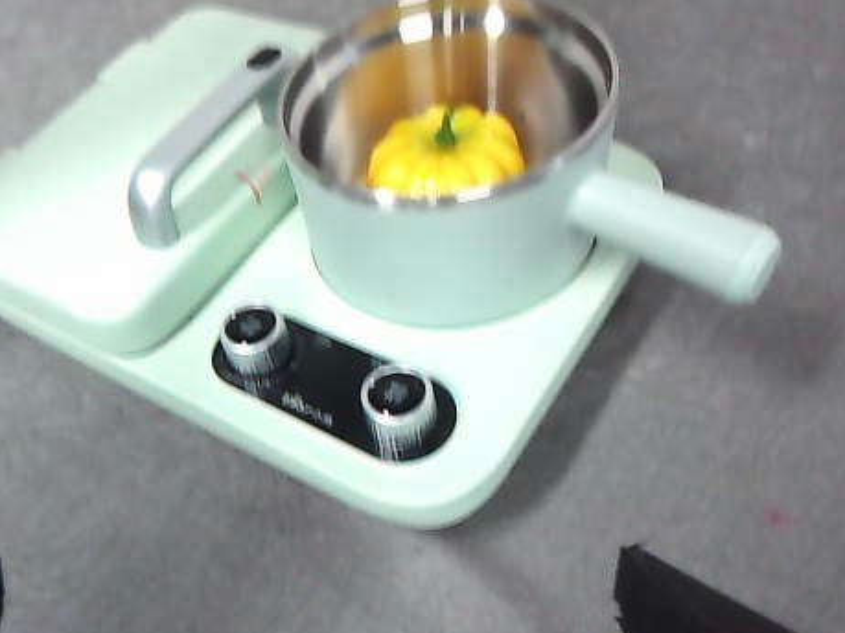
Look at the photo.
To reach the yellow pumpkin located at <437, 151>, the hand has to go right.
In the plane perpendicular to the gripper's axis, the tool must move to align with the chrome handle located at <249, 85> by 3.1cm left and 5.7cm up.
Pointing the TCP at the yellow pumpkin located at <437, 151> means moving it in the image up.
